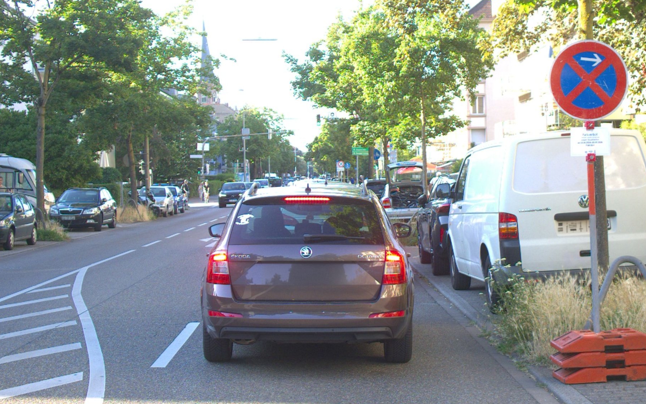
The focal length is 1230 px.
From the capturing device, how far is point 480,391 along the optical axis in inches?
359

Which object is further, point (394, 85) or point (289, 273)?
point (394, 85)

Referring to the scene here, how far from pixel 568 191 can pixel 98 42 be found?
22270 mm

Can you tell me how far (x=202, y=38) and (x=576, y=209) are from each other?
39257 mm

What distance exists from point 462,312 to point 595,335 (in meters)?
5.03

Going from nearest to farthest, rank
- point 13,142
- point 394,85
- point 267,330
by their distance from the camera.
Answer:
point 267,330 → point 394,85 → point 13,142

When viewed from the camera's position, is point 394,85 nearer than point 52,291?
No

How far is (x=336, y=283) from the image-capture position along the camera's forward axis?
9.15 meters

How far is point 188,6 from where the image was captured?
5364cm

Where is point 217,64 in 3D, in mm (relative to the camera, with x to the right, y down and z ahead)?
(-4351, -5632, 50426)

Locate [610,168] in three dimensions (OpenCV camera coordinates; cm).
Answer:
(254, -29, 1084)

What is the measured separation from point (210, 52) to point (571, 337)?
4216 centimetres

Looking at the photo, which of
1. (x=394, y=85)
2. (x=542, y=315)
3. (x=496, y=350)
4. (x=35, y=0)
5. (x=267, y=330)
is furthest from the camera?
(x=35, y=0)

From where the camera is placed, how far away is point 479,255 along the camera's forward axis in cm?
1482

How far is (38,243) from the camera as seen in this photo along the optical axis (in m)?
32.4

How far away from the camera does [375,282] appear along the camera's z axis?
9.19 meters

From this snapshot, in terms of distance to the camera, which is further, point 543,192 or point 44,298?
point 44,298

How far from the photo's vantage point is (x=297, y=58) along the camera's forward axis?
201 ft

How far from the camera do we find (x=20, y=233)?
97.9ft

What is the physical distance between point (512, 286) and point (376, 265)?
2228mm

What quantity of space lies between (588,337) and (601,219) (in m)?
1.37

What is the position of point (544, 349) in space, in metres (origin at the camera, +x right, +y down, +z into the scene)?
(1.83, 1.21, 10.11)

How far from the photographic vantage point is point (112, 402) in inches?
337
